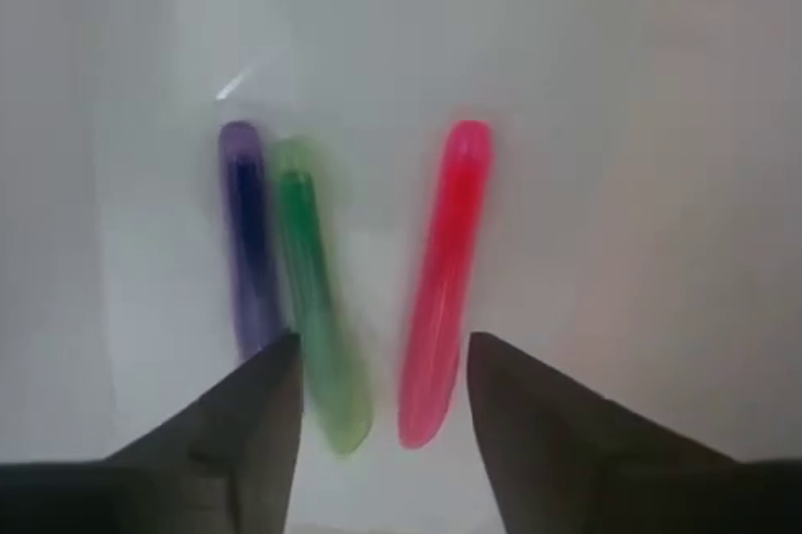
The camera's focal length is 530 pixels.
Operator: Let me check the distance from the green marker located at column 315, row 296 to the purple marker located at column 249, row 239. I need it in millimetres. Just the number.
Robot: 22
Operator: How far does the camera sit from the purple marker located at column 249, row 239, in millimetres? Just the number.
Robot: 129
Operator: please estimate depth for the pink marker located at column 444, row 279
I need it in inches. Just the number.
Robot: 5
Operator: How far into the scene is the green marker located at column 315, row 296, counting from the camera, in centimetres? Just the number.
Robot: 13
